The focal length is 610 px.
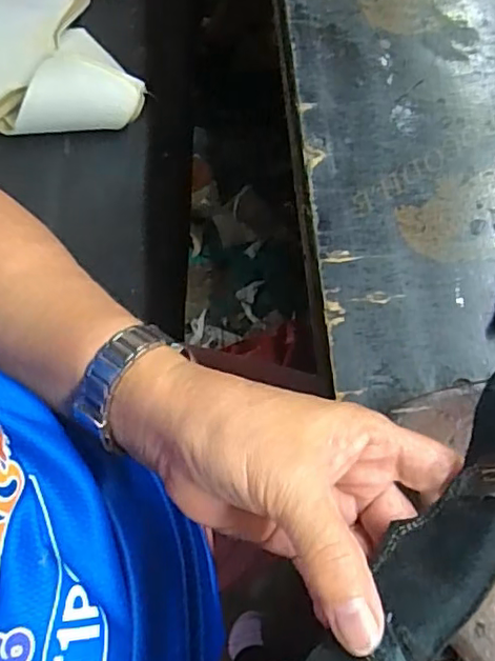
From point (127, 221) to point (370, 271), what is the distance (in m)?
0.38

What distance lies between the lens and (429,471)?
24.7 cm

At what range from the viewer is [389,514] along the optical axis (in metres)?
0.25

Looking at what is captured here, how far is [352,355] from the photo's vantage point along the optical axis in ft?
1.06

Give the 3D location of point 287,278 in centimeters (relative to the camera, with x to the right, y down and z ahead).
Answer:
(7.6, -9.8, 110.8)

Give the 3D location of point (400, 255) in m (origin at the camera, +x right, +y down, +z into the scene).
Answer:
(0.087, -0.043, 0.336)

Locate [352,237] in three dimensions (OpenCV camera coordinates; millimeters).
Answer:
(60, -54, 340)

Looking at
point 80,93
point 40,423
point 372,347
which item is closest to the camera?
point 40,423

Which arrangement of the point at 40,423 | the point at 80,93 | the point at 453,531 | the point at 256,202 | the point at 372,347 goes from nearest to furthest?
1. the point at 453,531
2. the point at 40,423
3. the point at 372,347
4. the point at 80,93
5. the point at 256,202

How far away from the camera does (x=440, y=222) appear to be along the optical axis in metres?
0.34

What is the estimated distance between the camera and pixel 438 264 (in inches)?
13.12

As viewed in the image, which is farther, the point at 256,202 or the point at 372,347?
the point at 256,202

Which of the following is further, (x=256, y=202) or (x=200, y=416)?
(x=256, y=202)

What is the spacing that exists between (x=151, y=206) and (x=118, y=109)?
0.11 metres

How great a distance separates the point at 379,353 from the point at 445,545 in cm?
11.6

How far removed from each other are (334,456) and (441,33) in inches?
11.61

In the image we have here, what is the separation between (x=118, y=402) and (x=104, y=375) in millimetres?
14

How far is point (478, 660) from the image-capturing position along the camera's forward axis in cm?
26.2

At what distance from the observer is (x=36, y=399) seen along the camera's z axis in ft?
0.95

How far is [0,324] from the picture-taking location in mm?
287

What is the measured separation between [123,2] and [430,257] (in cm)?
54.1

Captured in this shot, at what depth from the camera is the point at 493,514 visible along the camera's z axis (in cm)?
22.5

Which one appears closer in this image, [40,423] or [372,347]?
[40,423]
